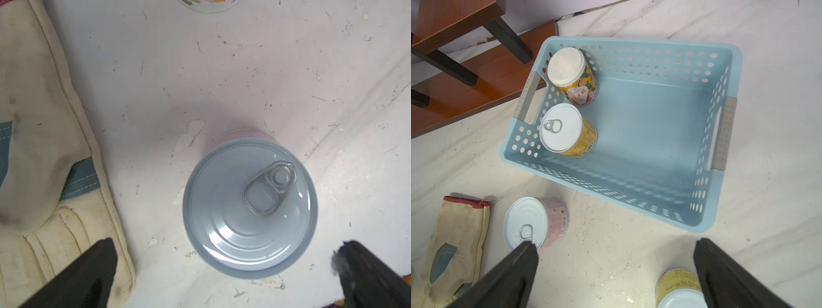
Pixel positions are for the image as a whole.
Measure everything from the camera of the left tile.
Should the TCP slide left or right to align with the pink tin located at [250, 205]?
right
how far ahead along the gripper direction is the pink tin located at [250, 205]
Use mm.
34
